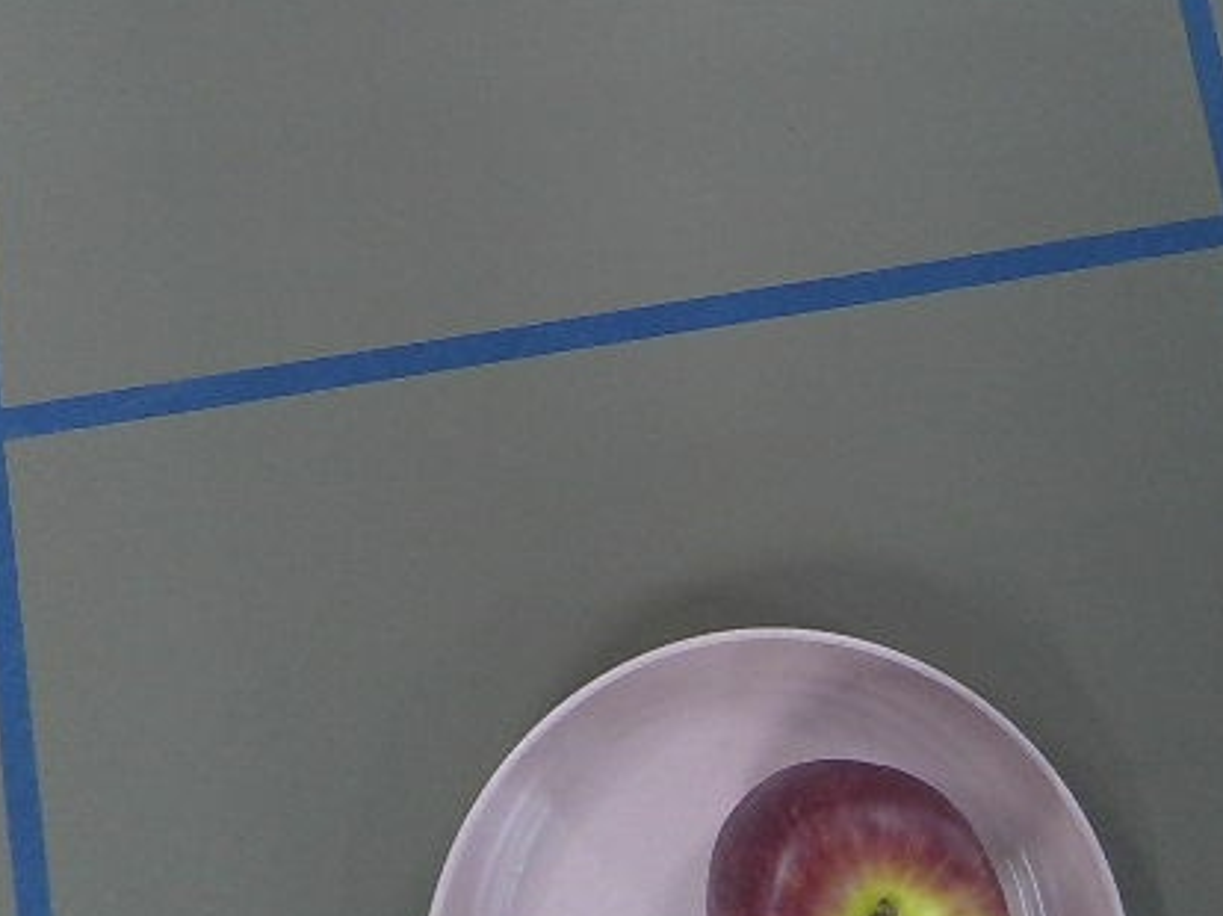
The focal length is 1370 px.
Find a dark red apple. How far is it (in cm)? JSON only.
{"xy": [852, 890], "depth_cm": 34.1}
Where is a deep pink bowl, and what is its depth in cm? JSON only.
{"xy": [571, 890], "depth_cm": 40.2}
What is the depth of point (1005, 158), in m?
0.443
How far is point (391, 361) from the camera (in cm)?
42.9
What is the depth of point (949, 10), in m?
0.450
